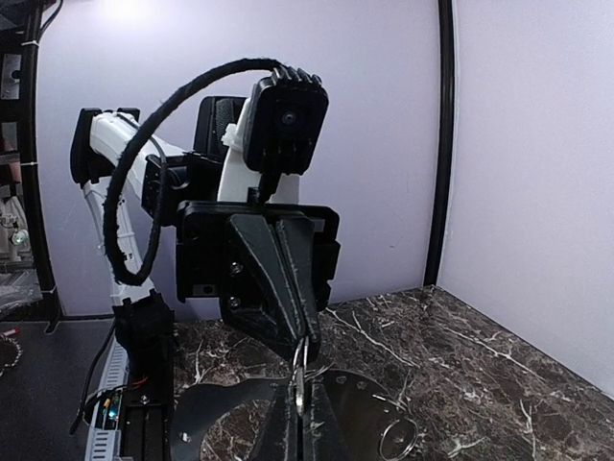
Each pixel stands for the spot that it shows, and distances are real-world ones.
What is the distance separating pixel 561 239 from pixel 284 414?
2.324ft

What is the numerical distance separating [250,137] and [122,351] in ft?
1.854

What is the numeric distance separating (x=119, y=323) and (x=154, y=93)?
0.443 m

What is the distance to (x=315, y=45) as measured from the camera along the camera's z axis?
66.5 cm

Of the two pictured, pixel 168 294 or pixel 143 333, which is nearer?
pixel 143 333

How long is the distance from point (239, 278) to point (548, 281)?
2.258ft

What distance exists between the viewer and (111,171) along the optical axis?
43.5 cm

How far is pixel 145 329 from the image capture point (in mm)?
441

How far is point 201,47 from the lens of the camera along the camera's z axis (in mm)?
588

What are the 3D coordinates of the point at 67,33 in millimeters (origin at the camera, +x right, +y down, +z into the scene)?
(-476, -410, 478)

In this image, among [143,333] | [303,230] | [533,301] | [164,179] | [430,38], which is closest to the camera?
[303,230]

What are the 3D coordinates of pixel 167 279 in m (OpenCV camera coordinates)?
(-0.292, 0.106, 0.693)

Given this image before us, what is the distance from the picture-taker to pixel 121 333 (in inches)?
17.02

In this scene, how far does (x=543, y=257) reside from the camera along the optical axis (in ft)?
1.870

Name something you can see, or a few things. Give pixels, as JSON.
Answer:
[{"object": "keyring", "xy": [397, 439]}]

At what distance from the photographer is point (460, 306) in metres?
0.752

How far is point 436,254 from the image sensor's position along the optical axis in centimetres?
90.2

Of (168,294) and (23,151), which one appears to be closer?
(23,151)
